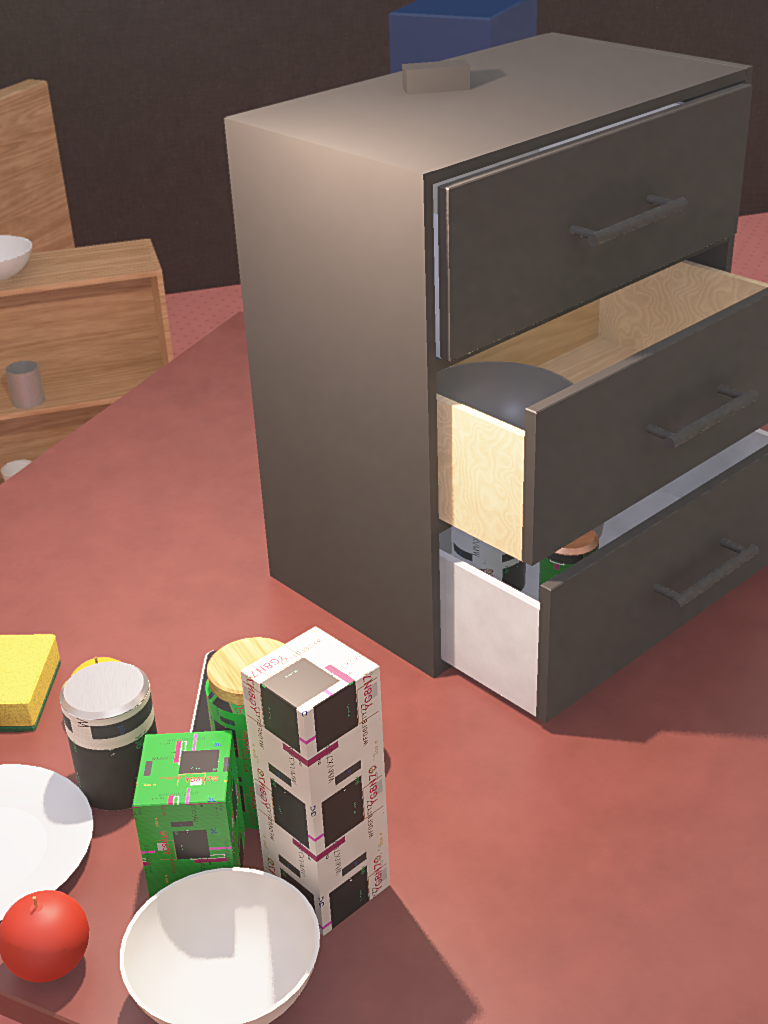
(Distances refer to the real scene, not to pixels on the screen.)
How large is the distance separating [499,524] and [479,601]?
0.313 feet

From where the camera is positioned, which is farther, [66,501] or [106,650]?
[66,501]

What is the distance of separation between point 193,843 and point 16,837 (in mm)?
196

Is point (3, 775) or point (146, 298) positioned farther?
point (146, 298)

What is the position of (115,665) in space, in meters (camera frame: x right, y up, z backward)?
(-0.228, -0.131, -1.109)

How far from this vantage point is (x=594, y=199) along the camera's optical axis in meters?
1.133

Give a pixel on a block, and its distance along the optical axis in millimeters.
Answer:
(436, 76), 1199 millimeters

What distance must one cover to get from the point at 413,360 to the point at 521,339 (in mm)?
334

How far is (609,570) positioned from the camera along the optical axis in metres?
1.152

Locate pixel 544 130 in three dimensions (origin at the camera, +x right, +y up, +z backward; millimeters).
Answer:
(134, 317, -1086)

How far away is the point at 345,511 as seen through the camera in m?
1.254

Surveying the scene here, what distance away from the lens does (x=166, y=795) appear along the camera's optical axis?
3.173 ft

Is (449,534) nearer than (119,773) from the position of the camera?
No

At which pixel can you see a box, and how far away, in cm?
(319,772), 91.4 cm

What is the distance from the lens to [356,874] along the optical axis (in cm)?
99.4

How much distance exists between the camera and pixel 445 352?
42.50 inches

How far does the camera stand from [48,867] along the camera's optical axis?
105.0cm

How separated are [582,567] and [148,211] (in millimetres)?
3460

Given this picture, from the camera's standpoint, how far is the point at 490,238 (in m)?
1.058
